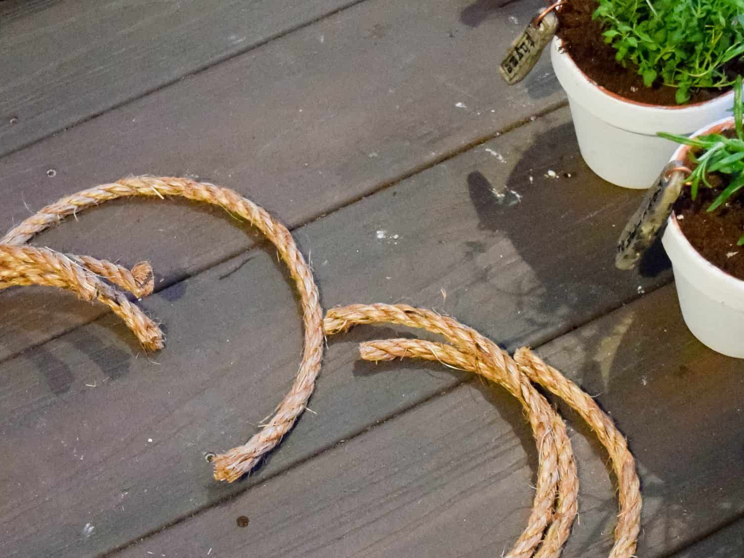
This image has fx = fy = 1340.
Checking: how far is the spot at [298, 136] from the metal plant tag located at [650, 217]?
1. 13 cm 2. 27 cm

2

Estimate how far from the lens the metal plant tag located at [650, 217] is.
1. 104 cm 2. 46 cm 3. 69 cm 4. 30 cm

3

Give me the direct distance from the spot at [610, 364] to the spot at [641, 409].
1. 3 cm 2. 2 cm 3. 6 cm

1

From where this photo was taken, how far away is the spot at [298, 136]?
1. 85 cm 2. 144 cm

1

